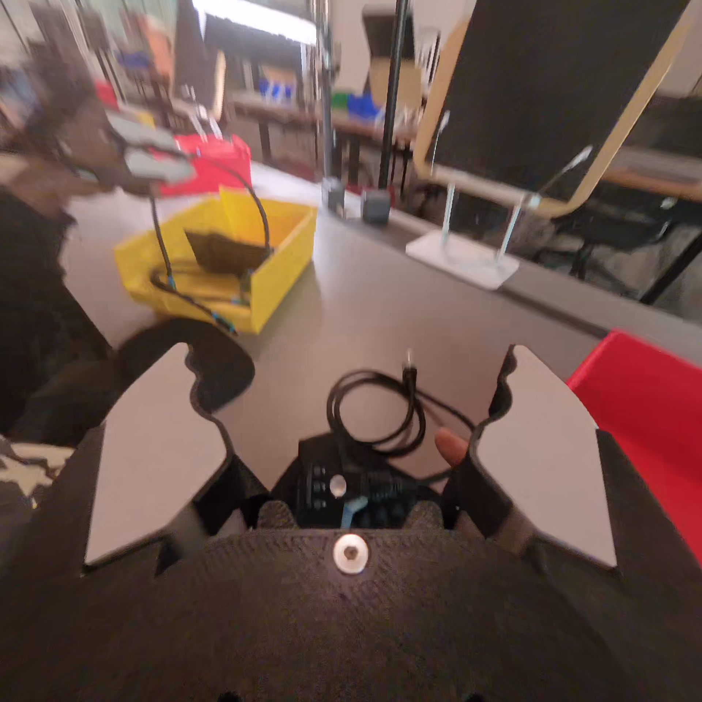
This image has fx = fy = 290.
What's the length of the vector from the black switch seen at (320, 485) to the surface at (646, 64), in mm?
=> A straight line from the black switch seen at (320, 485) to the surface at (646, 64) would be 659 millimeters long.
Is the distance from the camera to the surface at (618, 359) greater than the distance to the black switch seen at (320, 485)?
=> yes
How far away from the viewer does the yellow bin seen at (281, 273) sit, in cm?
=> The z-distance from the camera to the yellow bin seen at (281, 273) is 47.8 centimeters.
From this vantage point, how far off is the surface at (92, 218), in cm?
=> The camera is separated from the surface at (92, 218) by 70.9 centimeters.
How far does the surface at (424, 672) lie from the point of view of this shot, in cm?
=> The depth of the surface at (424, 672) is 3.8 centimeters.
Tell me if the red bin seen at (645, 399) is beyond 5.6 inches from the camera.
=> yes
